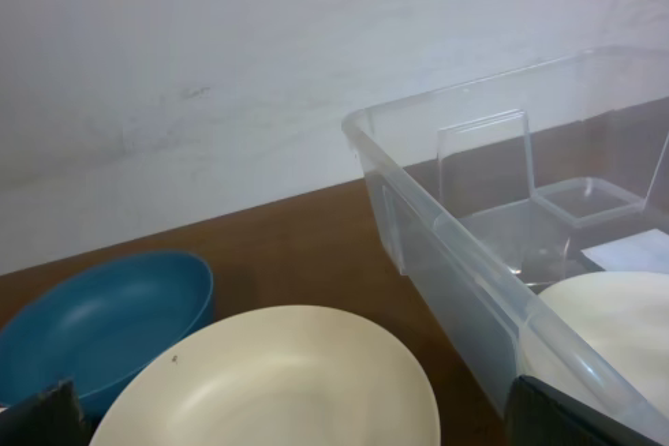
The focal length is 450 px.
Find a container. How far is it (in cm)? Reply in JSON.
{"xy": [557, 157], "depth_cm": 46.3}
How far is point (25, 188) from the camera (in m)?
0.566
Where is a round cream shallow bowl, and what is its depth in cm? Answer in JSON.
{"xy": [284, 403], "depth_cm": 31.3}
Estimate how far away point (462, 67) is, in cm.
57.7
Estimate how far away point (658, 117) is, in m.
0.376
